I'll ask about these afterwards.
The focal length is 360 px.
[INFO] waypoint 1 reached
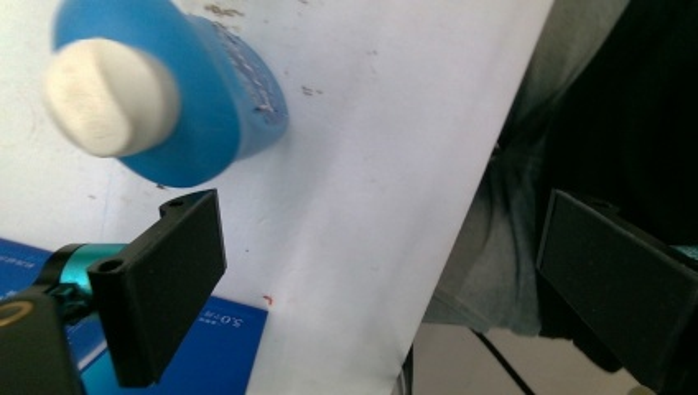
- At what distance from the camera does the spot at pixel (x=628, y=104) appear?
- Approx. 34.1 cm
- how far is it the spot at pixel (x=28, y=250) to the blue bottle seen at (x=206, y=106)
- Approx. 28.9 cm
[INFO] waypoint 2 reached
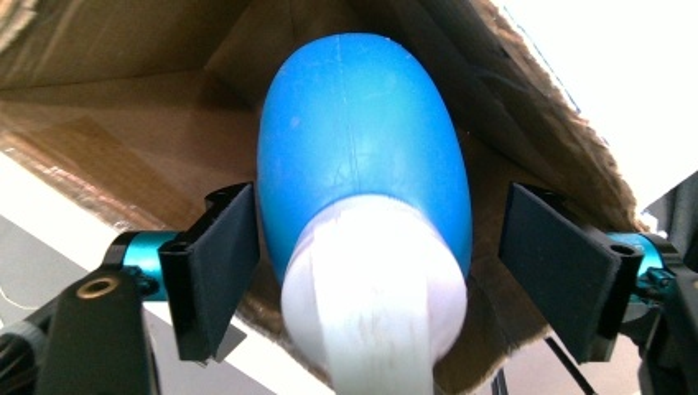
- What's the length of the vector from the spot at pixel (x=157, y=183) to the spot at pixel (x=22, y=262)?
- Approx. 30.0 cm
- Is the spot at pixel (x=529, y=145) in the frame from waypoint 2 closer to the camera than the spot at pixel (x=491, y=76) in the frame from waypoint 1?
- Yes
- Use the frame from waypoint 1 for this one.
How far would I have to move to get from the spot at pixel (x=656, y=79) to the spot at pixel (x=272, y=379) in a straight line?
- Approx. 46.2 cm
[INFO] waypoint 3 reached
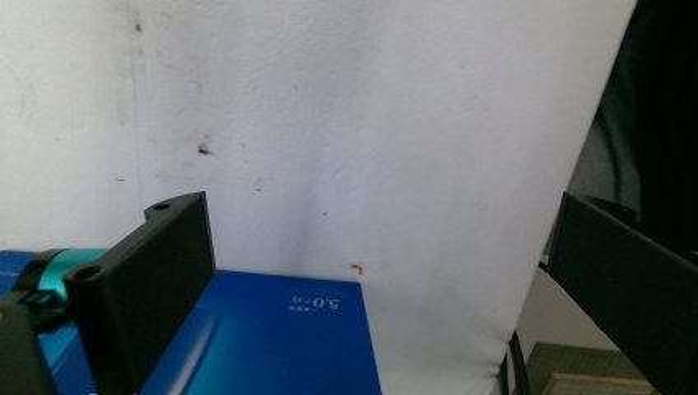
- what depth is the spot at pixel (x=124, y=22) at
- Approx. 20.0 cm
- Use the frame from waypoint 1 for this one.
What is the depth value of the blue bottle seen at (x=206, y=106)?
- Approx. 12.5 cm
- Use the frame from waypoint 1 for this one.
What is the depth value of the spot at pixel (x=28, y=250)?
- Approx. 29.8 cm
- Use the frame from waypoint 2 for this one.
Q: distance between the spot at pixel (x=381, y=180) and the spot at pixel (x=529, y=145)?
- Approx. 7.4 cm
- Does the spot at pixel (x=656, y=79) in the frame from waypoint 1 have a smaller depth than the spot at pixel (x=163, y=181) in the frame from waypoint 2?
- No
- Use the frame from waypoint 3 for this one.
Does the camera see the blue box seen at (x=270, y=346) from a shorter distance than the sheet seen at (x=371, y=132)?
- Yes
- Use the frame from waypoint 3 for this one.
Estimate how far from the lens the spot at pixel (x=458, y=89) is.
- Approx. 23.1 cm
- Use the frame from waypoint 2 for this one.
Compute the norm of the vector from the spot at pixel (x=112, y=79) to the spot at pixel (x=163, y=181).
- Approx. 5.2 cm
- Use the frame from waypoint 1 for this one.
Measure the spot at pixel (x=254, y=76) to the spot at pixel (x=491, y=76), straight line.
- Approx. 19.2 cm
